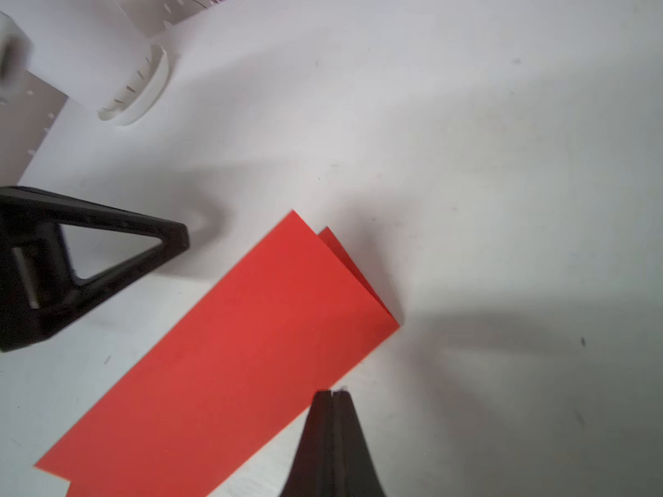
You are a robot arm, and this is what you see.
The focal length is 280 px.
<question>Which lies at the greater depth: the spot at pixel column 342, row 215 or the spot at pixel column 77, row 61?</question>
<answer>the spot at pixel column 77, row 61</answer>
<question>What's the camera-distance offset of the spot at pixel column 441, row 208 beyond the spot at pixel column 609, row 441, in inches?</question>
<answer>2.0 inches</answer>
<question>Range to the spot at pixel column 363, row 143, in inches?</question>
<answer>7.2 inches</answer>
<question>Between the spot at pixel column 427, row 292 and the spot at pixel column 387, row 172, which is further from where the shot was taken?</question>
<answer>the spot at pixel column 387, row 172</answer>
